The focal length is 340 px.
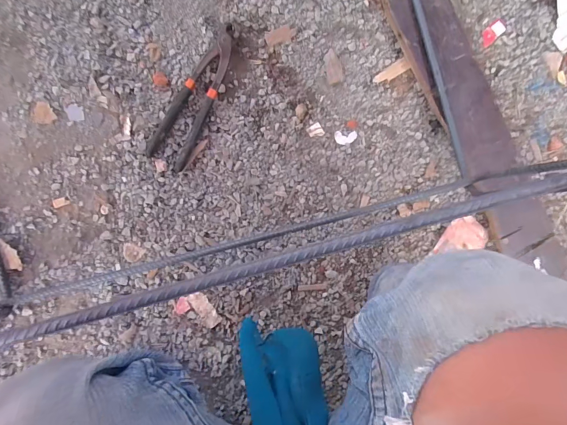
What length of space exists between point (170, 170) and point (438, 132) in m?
0.417

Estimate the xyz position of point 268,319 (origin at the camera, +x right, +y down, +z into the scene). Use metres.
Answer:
(-0.023, 0.163, 0.523)

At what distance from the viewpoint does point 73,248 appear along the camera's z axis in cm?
49.3

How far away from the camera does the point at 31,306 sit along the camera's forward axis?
487 millimetres

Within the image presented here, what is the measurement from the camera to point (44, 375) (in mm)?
183

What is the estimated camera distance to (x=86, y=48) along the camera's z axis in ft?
1.613

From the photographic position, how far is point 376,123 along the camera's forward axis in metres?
0.539

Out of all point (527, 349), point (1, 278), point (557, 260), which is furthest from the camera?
point (557, 260)

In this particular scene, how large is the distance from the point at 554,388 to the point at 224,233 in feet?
1.373

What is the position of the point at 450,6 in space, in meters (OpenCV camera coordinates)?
(0.250, -0.309, 0.517)

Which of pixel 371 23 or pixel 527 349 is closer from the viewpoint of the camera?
pixel 527 349

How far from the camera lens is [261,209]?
52.1 centimetres

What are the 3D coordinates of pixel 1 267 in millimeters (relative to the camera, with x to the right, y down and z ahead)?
(-388, 76, 474)

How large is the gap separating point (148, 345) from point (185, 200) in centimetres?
21.8

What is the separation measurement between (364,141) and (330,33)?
0.172 meters

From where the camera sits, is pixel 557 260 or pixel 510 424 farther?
pixel 557 260

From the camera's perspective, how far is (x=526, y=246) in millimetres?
536

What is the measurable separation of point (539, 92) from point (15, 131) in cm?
79.7

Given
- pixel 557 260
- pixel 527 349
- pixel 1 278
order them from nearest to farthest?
pixel 527 349 < pixel 1 278 < pixel 557 260

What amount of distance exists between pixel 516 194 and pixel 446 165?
32.7 centimetres

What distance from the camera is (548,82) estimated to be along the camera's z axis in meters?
0.551

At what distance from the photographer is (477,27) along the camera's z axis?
1.784 ft

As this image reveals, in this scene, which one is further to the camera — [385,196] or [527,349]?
[385,196]
